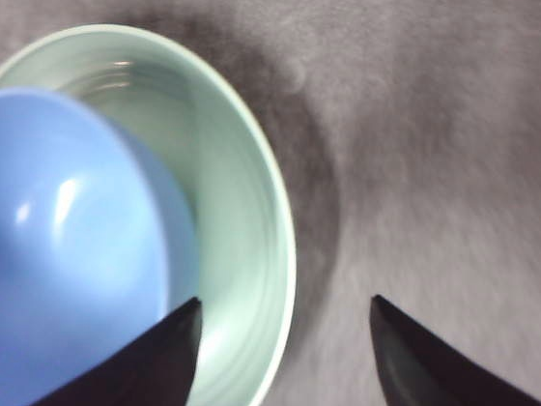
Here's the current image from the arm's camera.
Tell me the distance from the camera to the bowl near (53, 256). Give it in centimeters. 24.0
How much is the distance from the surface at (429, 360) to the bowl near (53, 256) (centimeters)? 21.4
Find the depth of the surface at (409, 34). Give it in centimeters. 17.7
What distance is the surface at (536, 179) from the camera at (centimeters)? 16.0
